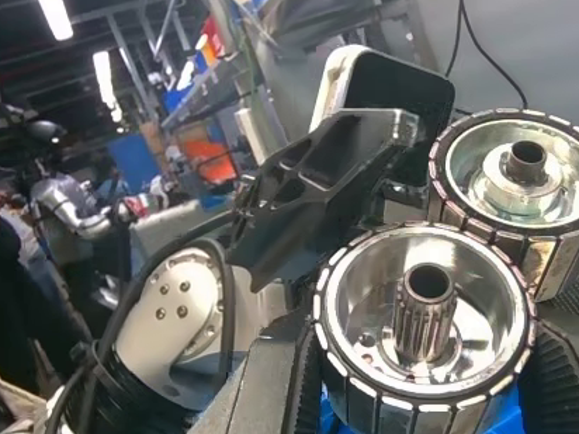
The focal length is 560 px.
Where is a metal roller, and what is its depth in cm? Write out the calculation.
Pixel: (426, 332)
Edge pixels: (316, 338), (533, 338)
Size in pixels = 533 − 316 = 217 px
Actual size ≈ 3.2 cm
Distance from the camera = focal length × actual size ÷ size in pixels = 560 × 3.2 ÷ 217 = 8.3 cm
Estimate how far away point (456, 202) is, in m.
0.094
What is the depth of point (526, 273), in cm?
9.5
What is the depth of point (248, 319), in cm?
22.1
